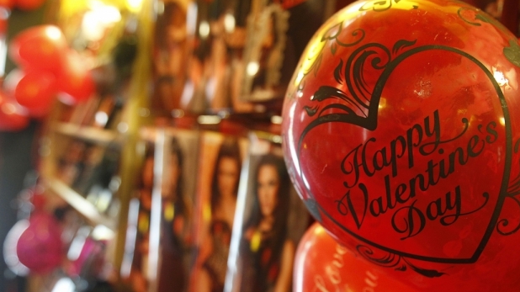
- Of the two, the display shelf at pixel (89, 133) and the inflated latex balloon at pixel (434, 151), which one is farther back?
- The display shelf.
